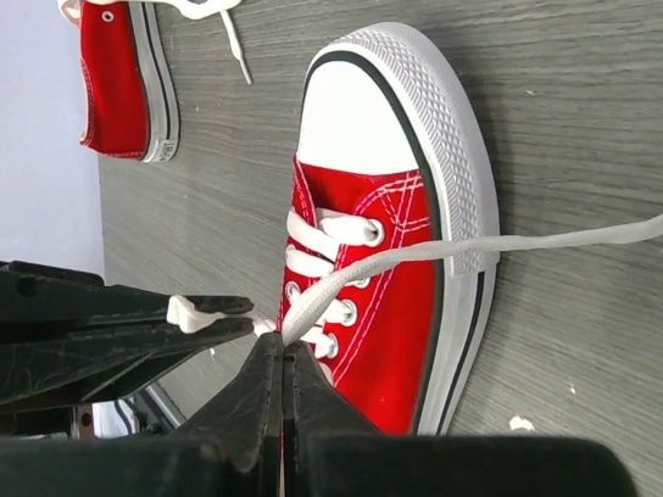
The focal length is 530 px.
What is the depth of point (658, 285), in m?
0.153
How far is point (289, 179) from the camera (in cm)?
30.3
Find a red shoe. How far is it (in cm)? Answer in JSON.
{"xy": [132, 101], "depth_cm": 39.5}
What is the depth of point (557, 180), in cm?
17.3
